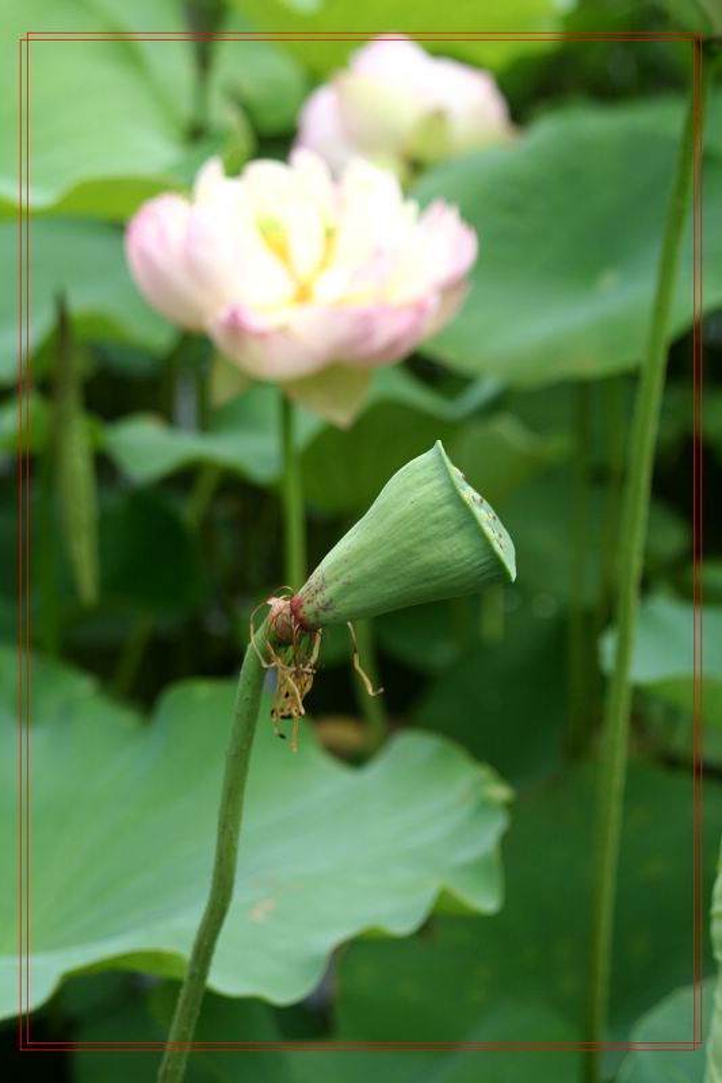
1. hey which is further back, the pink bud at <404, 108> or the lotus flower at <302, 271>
pink bud
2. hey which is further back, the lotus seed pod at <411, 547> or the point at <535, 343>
point at <535, 343>
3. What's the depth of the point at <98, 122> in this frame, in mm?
1474
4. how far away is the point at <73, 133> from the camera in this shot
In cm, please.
145.1
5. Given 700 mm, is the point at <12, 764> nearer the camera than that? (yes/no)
No
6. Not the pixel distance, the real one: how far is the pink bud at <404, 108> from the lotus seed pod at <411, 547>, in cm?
81.8
